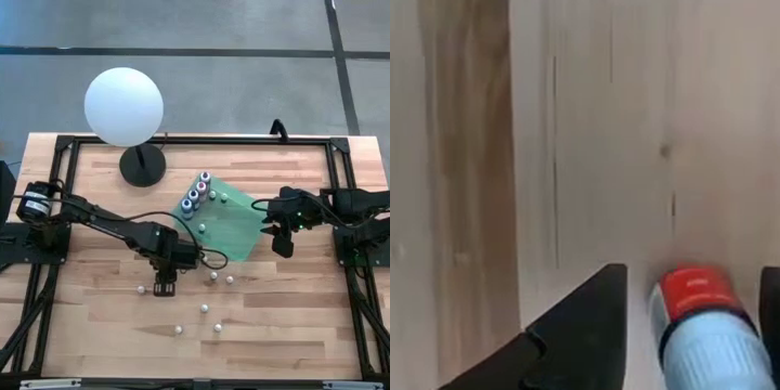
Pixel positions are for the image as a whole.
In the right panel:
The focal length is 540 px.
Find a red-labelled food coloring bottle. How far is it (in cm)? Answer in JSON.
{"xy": [707, 362], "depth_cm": 8.7}
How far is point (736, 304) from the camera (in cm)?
10.1
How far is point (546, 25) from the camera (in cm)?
10.3
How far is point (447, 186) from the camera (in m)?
0.108
